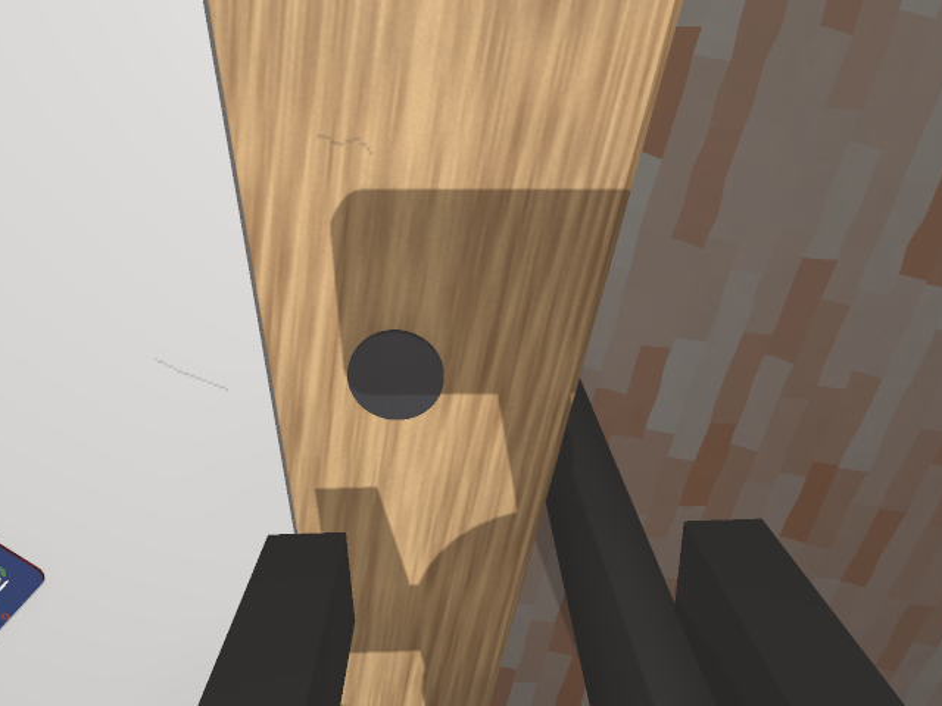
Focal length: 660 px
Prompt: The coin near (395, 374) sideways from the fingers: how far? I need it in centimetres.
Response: left: 2.3cm

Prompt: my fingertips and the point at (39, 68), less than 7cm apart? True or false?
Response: false

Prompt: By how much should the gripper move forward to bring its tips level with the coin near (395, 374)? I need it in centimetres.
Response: 2.6cm

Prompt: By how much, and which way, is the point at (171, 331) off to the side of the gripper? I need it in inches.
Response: left: 2.7in

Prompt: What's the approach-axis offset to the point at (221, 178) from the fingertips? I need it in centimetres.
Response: 2.5cm

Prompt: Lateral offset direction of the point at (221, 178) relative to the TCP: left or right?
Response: left

